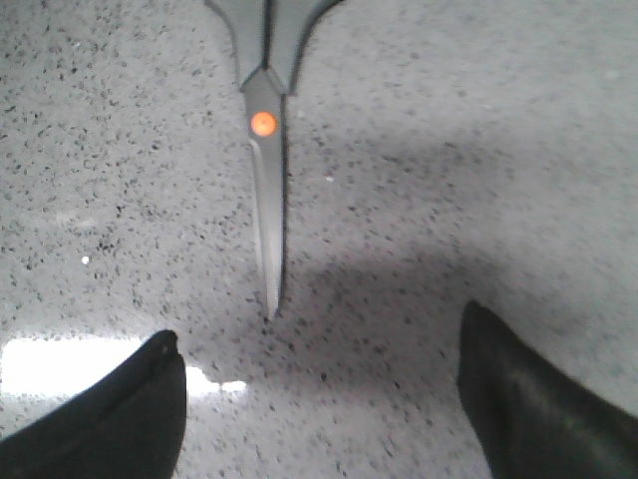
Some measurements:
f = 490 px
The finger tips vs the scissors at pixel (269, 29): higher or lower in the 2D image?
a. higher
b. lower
b. lower

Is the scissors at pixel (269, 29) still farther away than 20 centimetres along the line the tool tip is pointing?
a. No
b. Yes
a. No

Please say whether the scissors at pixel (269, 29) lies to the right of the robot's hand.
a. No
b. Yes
a. No

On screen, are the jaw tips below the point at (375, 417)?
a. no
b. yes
a. no

